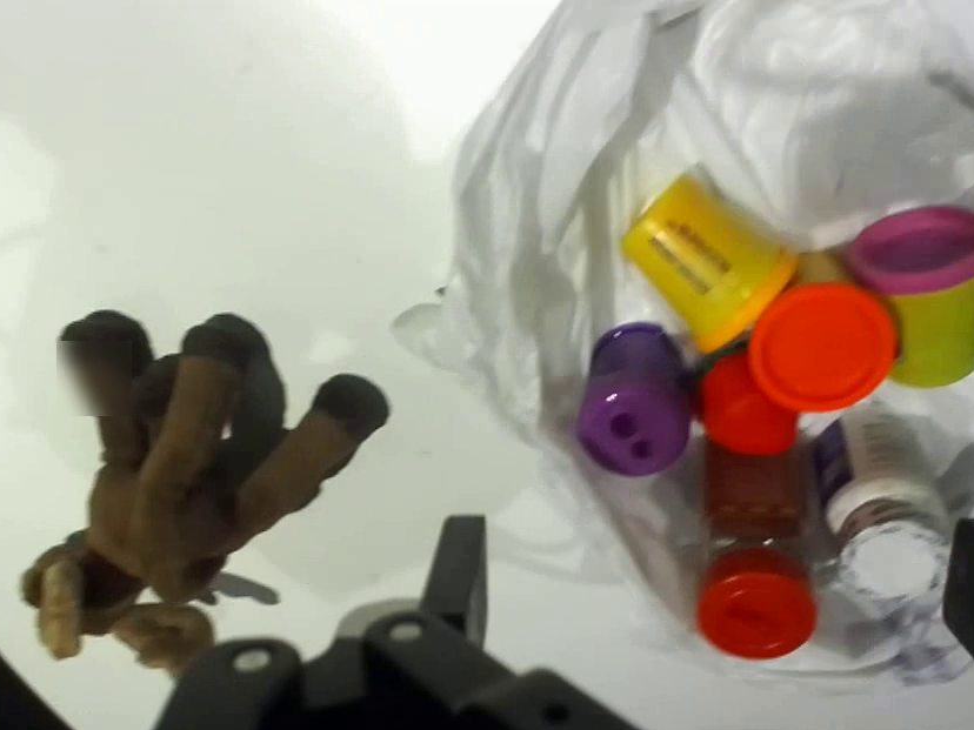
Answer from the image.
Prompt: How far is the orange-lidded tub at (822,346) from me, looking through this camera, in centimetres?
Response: Approximately 31.9 cm

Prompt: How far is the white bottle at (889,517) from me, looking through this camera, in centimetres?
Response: Approximately 32.1 cm

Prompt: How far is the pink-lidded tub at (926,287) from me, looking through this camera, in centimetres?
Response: Approximately 30.6 cm

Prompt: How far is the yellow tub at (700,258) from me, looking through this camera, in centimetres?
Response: Approximately 31.9 cm

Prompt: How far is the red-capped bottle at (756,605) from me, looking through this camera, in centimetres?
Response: Approximately 31.5 cm

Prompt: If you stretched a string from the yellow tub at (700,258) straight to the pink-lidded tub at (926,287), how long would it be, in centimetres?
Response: Approximately 8.0 cm

